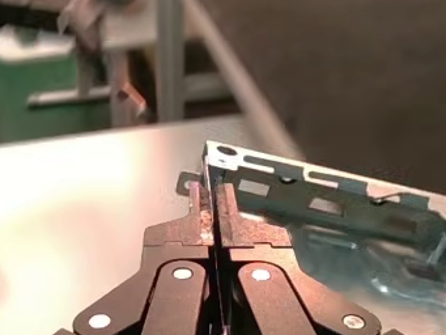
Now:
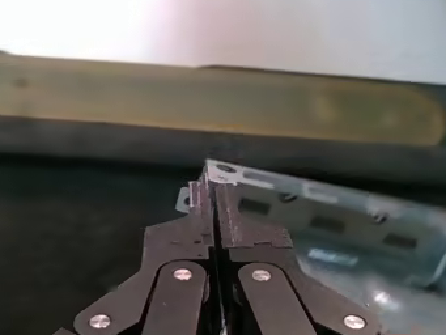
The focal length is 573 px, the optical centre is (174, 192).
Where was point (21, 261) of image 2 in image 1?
out of view
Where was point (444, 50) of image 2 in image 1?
hidden
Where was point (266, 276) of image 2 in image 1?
on the gripper
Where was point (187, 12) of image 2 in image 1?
out of view
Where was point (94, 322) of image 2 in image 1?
on the gripper
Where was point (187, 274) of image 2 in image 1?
on the gripper
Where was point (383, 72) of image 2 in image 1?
out of view
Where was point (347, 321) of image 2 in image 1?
on the gripper
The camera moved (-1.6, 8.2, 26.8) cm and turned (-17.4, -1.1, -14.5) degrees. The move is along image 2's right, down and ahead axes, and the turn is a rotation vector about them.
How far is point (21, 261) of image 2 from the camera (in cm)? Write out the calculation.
Same point in image 1: out of view, so can't triangulate
Depth by eye ≈ 23.6 cm
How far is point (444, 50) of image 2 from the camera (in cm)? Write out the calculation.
Same point in image 1: hidden, so can't triangulate
Depth by eye ≈ 36.6 cm
